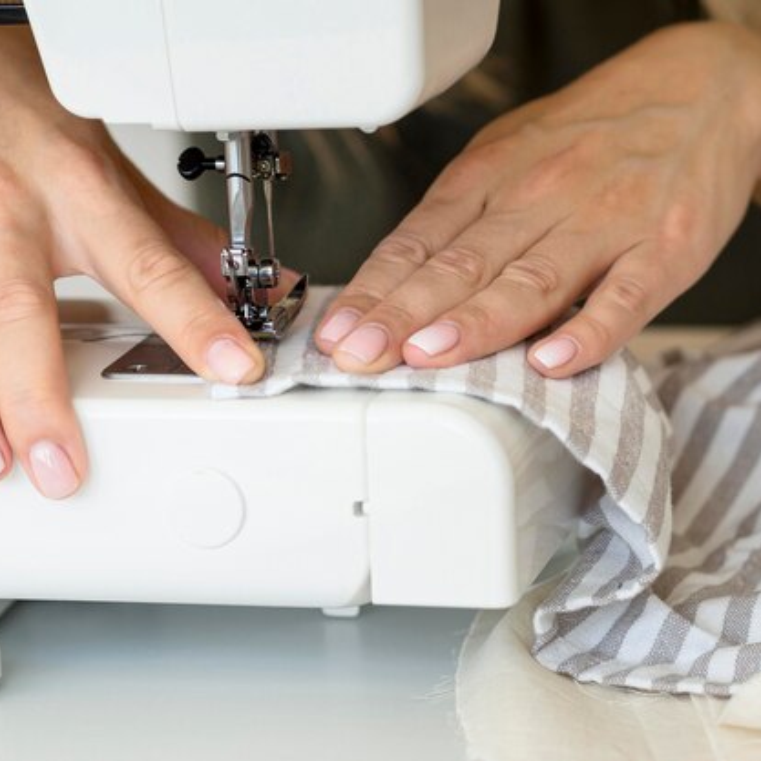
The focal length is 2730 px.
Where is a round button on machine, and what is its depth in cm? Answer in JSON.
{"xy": [205, 508], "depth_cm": 70.2}
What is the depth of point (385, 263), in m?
0.756
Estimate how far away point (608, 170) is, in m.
0.802
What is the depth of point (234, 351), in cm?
70.4
